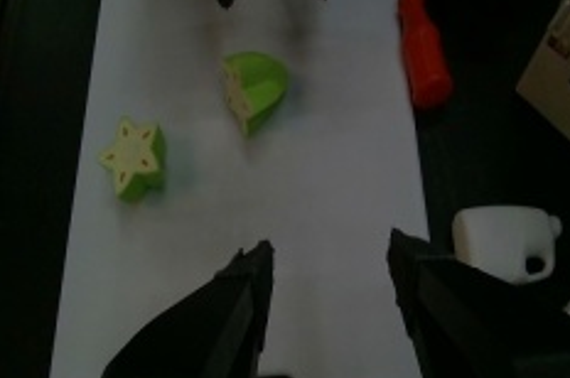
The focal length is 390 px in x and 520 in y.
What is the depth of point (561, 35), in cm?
23.0
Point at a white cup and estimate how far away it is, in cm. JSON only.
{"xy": [502, 241], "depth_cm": 23.3}
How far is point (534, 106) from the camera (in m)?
0.276
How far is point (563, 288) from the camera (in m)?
0.237
